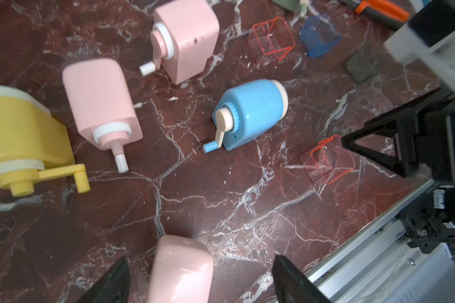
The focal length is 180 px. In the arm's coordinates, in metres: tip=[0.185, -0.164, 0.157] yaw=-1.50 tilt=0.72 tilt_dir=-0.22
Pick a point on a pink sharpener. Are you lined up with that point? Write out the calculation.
Pink sharpener: pixel (178, 280)
Where the gripper would land if lowered vertically: (175, 226)
Offset right in the picture ≈ -0.003 m
Offset up in the picture ≈ -0.032 m
Picture right, in the arm's axes = (cos(yaw), sin(yaw)) = (cos(-1.50), sin(-1.50)) = (0.071, -0.997)
Picture up, in the arm's axes = (-sin(yaw), cos(yaw)) = (0.997, 0.071)
Move = offset right × picture right + offset up × picture up = -0.003 × (0.071, -0.997) + (-0.032) × (0.997, 0.071) = (-0.032, 0.001) m
Goal = tip + move = (0.185, -0.164) + (-0.032, 0.001) = (0.153, -0.163) m
Distance to move = √((-0.032)² + 0.001²) = 0.032 m
Lined up (within 0.02 m)? 0.032 ≥ 0.02, so no
